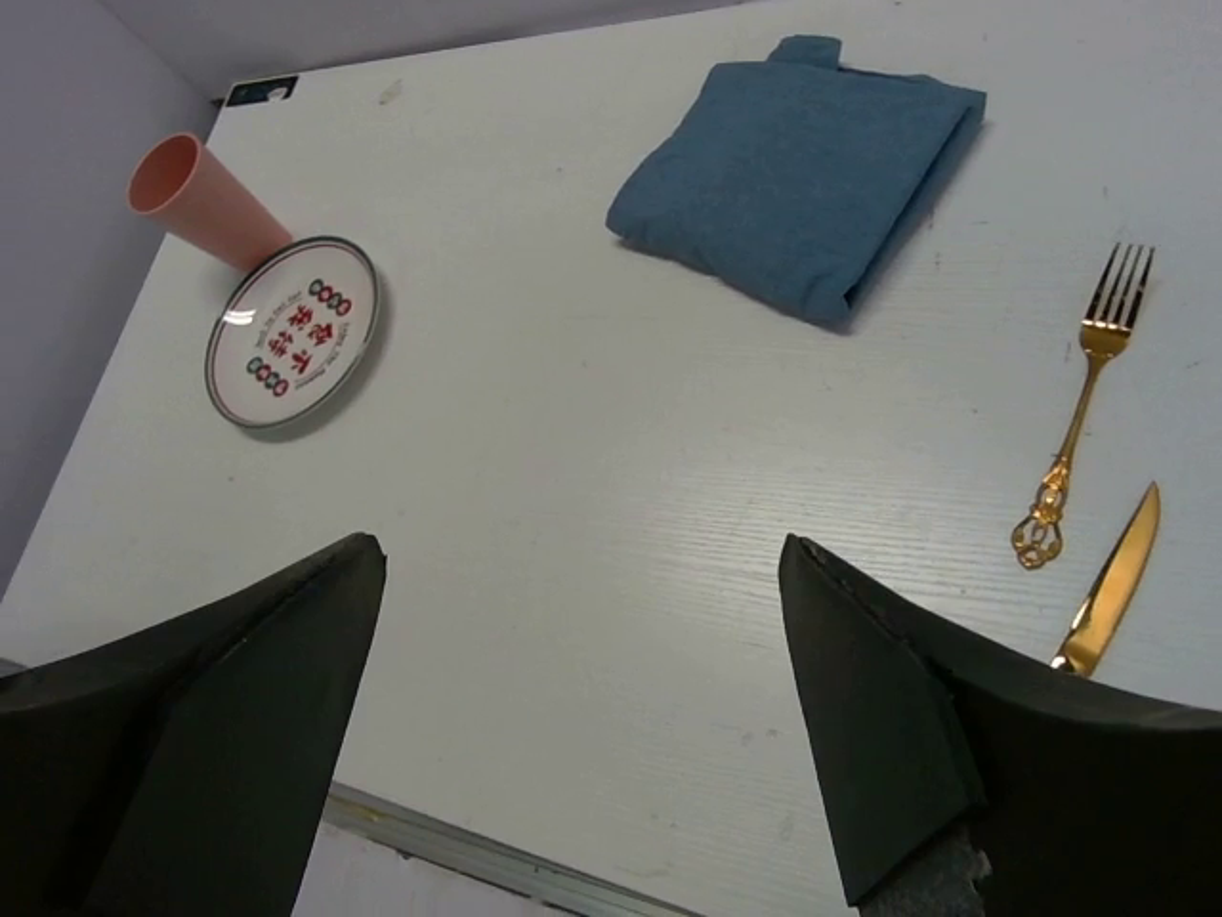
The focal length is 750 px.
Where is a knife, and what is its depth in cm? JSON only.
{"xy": [1093, 629], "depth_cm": 39.9}
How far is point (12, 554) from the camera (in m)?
0.784
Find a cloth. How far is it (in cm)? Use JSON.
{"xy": [804, 163], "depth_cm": 54.5}
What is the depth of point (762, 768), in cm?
44.0
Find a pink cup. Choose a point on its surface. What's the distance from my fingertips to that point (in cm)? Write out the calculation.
Where the fingertips would meet: pixel (579, 553), depth ≈ 14.9 cm
Pink cup: pixel (184, 190), depth ≈ 64.3 cm
Forward = object depth − fingertip depth = 64.3 − 14.9 = 49.4 cm
Right of the fingertips ≈ -36.5 cm
Down from the fingertips ≈ -26.0 cm
Straight-line distance = √(forward² + right² + down²) = √(49.4² + (-36.5)² + (-26.0)²) = 66.7 cm
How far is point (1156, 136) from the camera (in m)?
0.479
